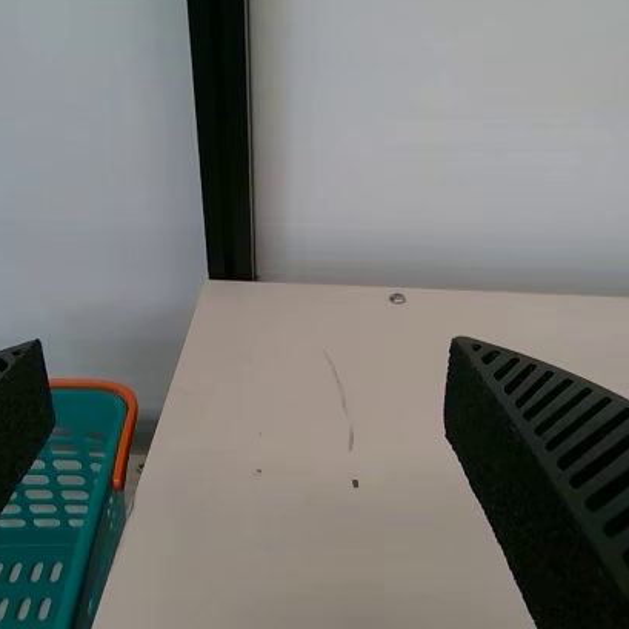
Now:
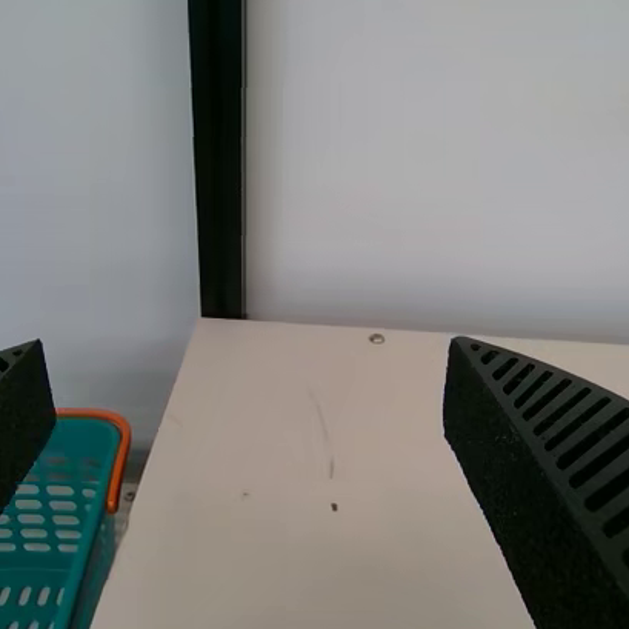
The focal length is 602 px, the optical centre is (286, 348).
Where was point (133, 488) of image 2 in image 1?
[141, 460]
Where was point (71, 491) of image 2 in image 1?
[78, 465]
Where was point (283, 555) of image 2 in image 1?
[301, 535]
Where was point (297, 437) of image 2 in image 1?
[313, 406]
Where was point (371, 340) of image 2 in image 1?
[391, 300]
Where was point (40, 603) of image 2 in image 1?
[53, 579]
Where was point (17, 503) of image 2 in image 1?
[24, 479]
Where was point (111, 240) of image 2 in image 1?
[111, 201]
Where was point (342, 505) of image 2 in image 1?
[362, 480]
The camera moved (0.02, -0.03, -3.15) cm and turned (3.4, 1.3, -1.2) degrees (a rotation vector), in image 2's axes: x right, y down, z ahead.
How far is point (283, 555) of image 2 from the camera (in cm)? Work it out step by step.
Match in image 1: (301, 535)
Lens distortion: small
Without the rotation = (301, 535) rotated by (-3.4, -1.3, 1.2) degrees = (283, 575)
Parallax in y = 575 − 555 = 20 px
Pixels from centre = 575 − 348 = 227 px
Depth = (focal length × move down − pixels from centre × move ahead) ÷ parallax = (602 × (-0.03) − 227 × (-3.15)) ÷ 20 = (-18.06 − (-715.05)) ÷ 20 = 696.99 ÷ 20 = 34.8 cm
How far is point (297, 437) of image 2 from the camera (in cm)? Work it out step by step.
Match in image 1: (313, 406)
Lens distortion: small
Without the rotation = (313, 406) rotated by (-3.4, -1.3, 1.2) degrees = (298, 443)
Parallax in y = 443 − 437 = 6 px, too small to triangulate
Depth ≈ 44.0 cm
